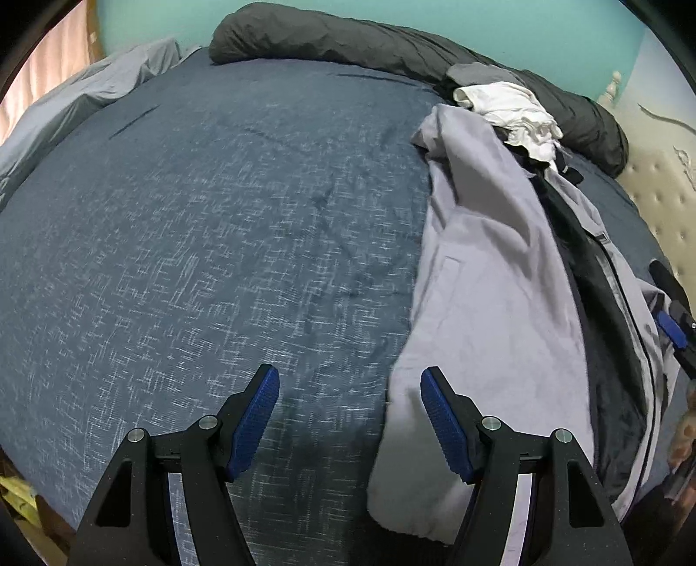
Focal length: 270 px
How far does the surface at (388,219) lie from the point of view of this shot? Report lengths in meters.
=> Somewhere near 0.272 m.
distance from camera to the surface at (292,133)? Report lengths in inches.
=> Its depth is about 13.1 in.
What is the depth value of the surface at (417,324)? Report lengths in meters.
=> About 0.189 m.
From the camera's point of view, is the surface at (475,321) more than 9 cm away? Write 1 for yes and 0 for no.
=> 1
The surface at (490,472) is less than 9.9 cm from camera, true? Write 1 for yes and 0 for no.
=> 1
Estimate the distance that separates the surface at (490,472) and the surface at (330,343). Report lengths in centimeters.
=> 15.2 cm or so.
